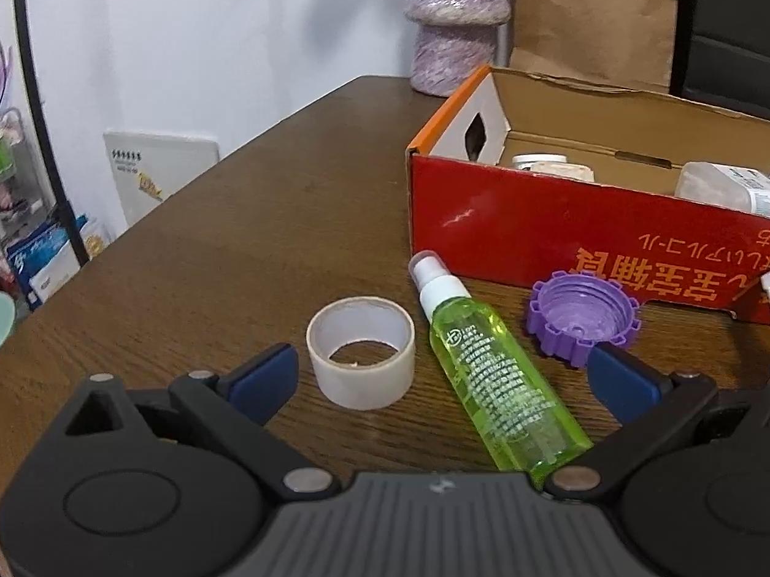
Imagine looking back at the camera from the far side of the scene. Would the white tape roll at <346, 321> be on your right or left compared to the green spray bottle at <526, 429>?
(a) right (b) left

(a)

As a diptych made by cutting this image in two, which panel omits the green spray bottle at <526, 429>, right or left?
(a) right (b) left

(b)

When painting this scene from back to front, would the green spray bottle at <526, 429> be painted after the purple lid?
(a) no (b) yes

(b)

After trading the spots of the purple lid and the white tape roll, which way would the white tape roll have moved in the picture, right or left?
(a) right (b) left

(a)

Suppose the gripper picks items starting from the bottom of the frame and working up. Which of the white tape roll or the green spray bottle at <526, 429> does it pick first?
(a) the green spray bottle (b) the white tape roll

(a)

